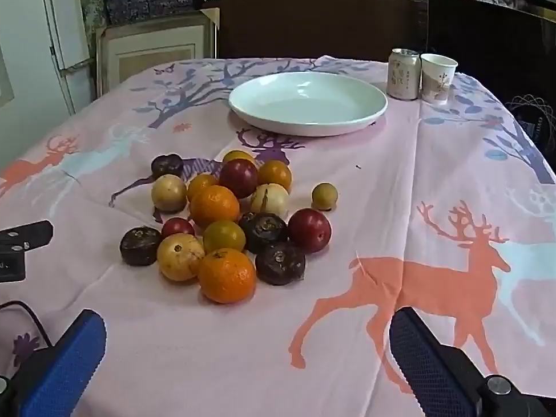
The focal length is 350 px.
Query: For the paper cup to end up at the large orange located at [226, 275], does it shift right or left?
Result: left
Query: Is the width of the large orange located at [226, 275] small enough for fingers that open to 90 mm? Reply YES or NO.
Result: YES
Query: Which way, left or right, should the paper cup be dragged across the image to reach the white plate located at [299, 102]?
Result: left
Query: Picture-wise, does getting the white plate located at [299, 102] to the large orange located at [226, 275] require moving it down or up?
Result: down
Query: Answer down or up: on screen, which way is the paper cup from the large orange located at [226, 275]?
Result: up
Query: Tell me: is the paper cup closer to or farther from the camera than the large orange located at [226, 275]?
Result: farther
